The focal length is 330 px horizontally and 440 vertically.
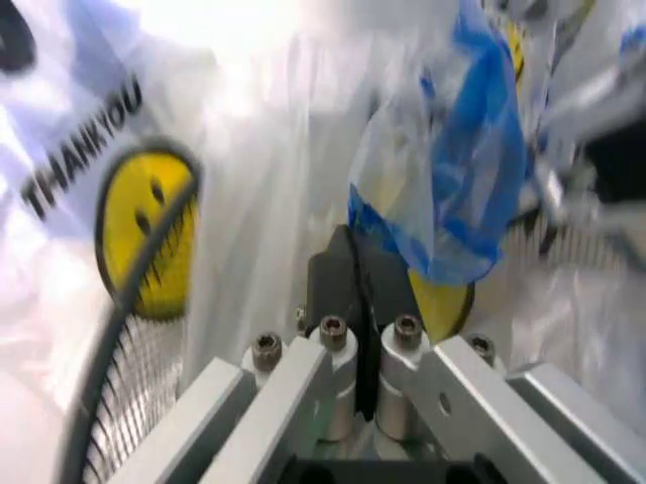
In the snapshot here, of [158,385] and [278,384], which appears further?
[158,385]

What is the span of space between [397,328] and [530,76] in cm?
64.6

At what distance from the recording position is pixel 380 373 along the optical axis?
95 millimetres

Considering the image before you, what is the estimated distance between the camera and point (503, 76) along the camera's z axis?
0.465 ft

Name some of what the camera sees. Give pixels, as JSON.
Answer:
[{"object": "mesh bin wall", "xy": [132, 404]}]

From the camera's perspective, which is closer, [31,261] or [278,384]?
[278,384]

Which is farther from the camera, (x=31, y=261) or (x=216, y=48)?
(x=216, y=48)

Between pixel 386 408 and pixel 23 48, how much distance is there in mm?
325

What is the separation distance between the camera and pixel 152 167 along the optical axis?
32.3 centimetres

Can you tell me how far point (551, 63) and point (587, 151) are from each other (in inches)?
23.49

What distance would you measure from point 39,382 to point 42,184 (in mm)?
129

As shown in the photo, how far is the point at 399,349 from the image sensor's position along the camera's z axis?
3.51 inches

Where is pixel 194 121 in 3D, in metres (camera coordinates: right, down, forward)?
(-0.143, -0.104, 0.364)

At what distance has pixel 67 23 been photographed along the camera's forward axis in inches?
10.86

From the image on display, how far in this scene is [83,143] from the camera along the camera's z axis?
254 mm

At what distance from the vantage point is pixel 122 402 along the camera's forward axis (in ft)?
0.96

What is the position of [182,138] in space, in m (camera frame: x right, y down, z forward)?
(-0.154, -0.088, 0.357)

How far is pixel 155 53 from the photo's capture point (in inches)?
12.77
